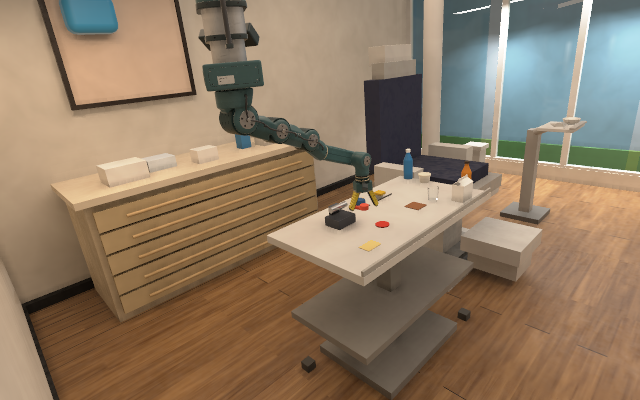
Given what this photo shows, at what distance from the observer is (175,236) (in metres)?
2.792

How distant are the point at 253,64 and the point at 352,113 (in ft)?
13.302

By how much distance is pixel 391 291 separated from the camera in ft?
6.801

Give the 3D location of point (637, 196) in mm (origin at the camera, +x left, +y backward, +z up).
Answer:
(-3441, -3991, 38)

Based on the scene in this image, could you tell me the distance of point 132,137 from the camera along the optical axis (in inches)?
125.32

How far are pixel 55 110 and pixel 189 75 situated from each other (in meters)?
1.096

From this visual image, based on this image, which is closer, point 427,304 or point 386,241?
point 386,241

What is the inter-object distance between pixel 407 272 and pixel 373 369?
58.8cm

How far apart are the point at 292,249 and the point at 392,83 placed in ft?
5.888

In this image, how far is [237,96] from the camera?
118.6 cm

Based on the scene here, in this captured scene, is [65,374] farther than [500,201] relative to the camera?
No

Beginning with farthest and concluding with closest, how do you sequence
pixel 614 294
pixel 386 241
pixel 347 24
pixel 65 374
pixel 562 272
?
1. pixel 347 24
2. pixel 562 272
3. pixel 614 294
4. pixel 65 374
5. pixel 386 241

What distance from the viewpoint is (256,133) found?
1.296m

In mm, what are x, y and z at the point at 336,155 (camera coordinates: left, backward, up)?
(-72, -1598, 193)

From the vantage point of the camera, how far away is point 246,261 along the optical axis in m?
3.350

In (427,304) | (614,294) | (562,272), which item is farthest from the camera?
(562,272)

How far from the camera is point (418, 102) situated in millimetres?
3198

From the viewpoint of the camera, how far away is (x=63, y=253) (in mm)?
2993

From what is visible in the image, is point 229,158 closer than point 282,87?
Yes

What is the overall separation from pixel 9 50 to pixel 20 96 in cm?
30.4

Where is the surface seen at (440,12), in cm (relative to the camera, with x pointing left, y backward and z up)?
(-111.3, -340.1, 173.2)

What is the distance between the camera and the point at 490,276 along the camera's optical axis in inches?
111.08

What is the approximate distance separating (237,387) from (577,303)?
2234 millimetres
